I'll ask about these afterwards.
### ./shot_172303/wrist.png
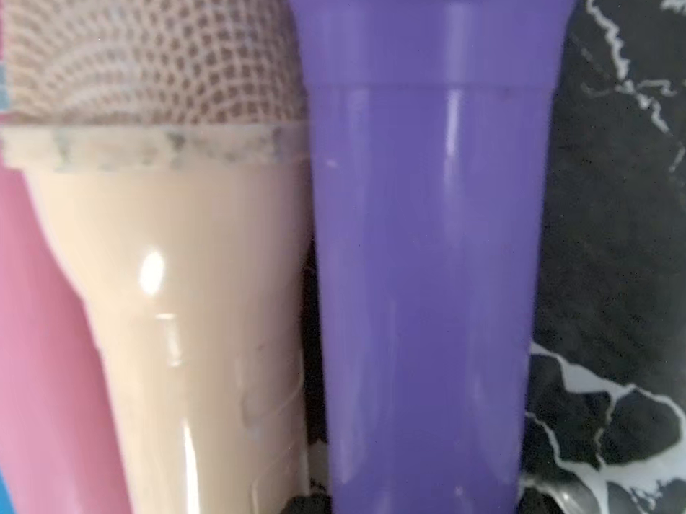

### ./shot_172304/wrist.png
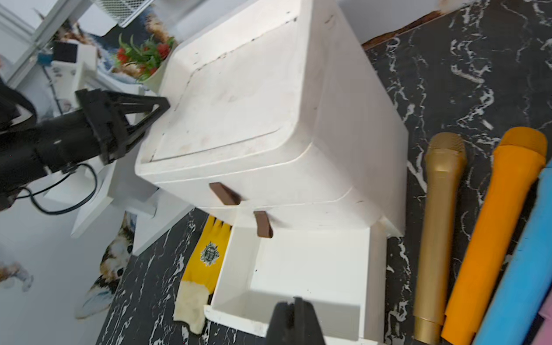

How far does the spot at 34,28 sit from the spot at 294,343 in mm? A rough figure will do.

The 3D distance between the spot at 294,343 and the spot at 34,28 comes to 1020 mm.

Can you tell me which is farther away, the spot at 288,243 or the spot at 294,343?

Seen from the camera, of the spot at 288,243 and the spot at 294,343 the further one is the spot at 288,243.

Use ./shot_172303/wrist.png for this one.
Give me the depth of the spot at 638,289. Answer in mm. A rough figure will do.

The spot at 638,289 is at a depth of 83 mm.

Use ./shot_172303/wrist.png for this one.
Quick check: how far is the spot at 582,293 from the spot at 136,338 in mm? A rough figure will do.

The segment joining the spot at 582,293 and the spot at 136,338 has a length of 78 mm.

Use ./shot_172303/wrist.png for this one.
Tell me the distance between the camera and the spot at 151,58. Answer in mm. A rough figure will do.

The camera sees the spot at 151,58 at a depth of 71 mm.

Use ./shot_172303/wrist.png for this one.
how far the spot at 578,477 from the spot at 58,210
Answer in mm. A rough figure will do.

The direct distance between the spot at 578,477 and the spot at 58,210 works out to 104 mm.

